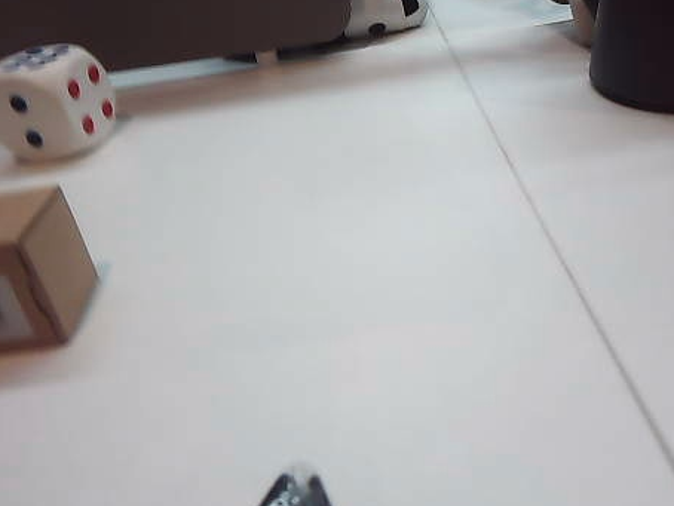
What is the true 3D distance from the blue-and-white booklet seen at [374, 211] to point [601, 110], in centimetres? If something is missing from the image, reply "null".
null
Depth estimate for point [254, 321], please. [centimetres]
37.4
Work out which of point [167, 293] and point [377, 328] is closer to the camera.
point [377, 328]
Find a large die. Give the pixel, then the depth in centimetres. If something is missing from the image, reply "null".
[49, 100], 57.9 centimeters
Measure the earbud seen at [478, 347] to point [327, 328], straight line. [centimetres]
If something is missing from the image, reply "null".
null
